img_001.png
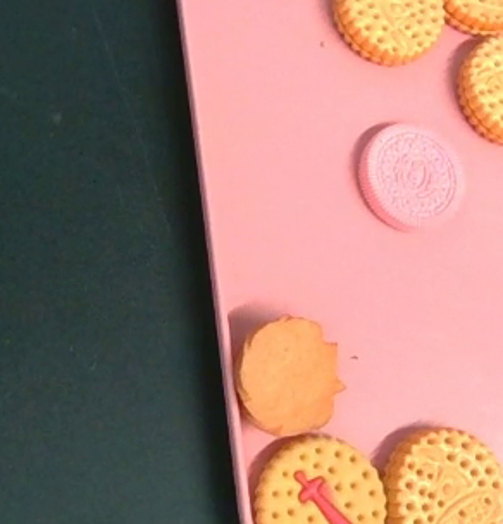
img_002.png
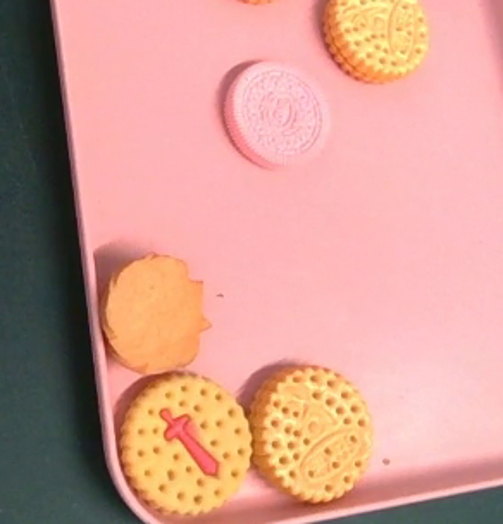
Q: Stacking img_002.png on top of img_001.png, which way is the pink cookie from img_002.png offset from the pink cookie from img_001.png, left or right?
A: Left
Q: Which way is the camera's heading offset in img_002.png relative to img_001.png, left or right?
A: Right
